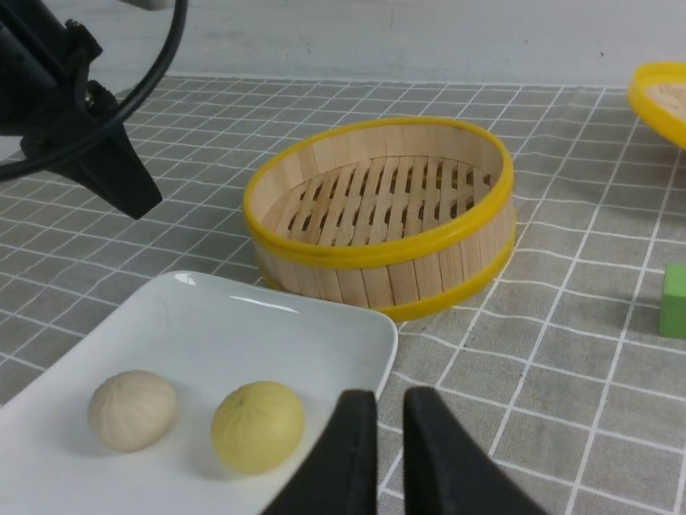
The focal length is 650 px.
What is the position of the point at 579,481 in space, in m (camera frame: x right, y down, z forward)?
(0.129, 0.122, 0.351)

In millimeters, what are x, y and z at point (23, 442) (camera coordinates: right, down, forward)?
(-209, 121, 431)

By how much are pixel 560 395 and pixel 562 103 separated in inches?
18.15

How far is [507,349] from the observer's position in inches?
17.35

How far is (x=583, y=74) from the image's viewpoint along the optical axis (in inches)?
31.31

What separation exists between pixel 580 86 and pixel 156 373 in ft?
1.98

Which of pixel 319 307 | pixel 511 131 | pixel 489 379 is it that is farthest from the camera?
pixel 511 131

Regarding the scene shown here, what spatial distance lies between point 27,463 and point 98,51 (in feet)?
0.85

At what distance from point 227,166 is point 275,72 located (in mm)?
317

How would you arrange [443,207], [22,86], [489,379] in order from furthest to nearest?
[443,207], [489,379], [22,86]

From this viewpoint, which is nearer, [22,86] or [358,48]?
[22,86]

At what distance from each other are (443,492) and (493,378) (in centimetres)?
35.6

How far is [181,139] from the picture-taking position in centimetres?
86.2

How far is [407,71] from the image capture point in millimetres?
911

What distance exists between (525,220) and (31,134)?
398 mm

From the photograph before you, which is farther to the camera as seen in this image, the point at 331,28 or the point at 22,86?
the point at 331,28

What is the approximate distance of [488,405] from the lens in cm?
40.4

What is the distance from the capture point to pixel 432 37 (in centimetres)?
86.9

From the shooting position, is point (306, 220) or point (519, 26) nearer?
point (306, 220)

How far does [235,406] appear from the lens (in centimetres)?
38.1

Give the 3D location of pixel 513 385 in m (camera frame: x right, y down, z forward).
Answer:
(0.110, 0.083, 0.414)

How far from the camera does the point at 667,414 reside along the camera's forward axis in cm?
37.6

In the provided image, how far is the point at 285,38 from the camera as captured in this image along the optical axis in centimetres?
98.1
